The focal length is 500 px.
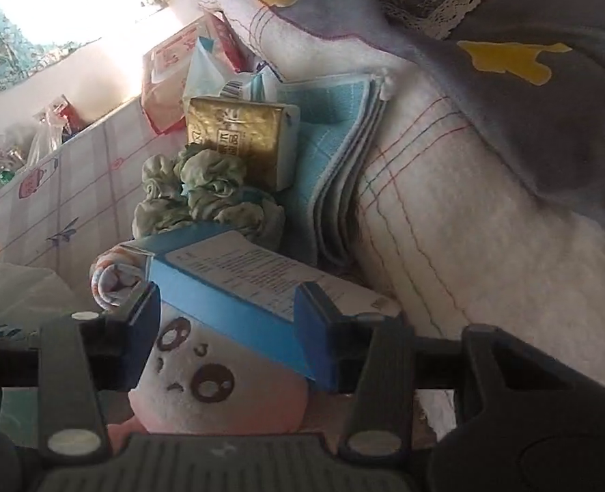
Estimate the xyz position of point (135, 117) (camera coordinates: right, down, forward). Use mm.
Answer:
(-211, -162, 614)

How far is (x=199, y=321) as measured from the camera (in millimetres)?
238

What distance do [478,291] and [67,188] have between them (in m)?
0.52

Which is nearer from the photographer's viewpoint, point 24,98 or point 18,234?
point 18,234

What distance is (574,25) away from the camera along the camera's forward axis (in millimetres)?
298

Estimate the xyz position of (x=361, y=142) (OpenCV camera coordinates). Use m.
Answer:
(0.034, -0.057, 0.285)

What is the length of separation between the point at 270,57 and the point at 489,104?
22.3 centimetres

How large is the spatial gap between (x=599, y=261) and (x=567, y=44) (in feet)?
0.55

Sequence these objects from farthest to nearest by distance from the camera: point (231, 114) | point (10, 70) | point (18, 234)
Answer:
point (10, 70)
point (18, 234)
point (231, 114)

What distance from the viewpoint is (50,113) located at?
1608 millimetres

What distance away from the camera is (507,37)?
0.32m

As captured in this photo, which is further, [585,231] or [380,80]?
[380,80]

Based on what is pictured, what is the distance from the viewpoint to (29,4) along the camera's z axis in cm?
152.7

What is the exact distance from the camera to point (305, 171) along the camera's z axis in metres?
0.31

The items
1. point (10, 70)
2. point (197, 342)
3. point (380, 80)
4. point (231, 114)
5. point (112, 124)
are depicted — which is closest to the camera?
point (197, 342)

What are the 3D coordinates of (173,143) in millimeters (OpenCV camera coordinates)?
(-135, -108, 523)

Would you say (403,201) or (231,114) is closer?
(403,201)

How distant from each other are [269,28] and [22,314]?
302mm

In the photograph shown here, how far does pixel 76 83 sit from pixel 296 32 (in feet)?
5.66

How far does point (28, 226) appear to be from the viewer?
22.27 inches

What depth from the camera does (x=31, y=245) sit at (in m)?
0.53

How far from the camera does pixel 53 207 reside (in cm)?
56.4

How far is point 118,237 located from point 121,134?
20.0 cm
